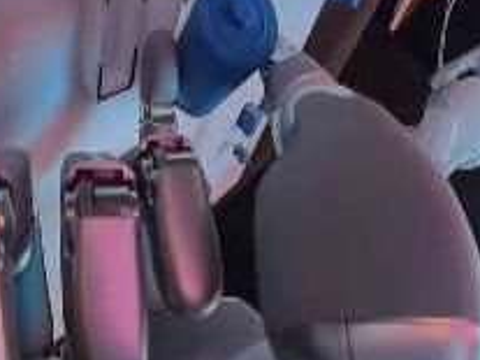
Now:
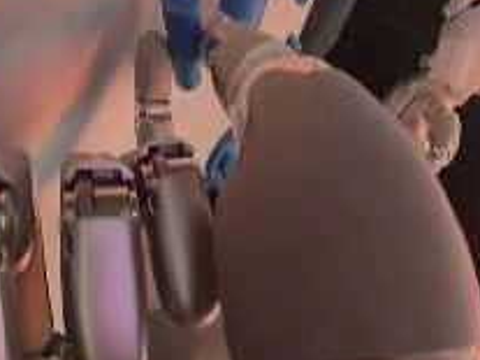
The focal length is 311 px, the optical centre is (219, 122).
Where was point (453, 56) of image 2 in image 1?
[438, 128]
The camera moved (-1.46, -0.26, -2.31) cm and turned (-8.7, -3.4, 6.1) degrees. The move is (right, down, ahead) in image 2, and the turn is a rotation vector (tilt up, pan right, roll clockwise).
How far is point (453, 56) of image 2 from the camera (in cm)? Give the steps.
In image 1: (438, 128)
Lens distortion: too large to triangulate
Depth by eye ~ 31.1 cm
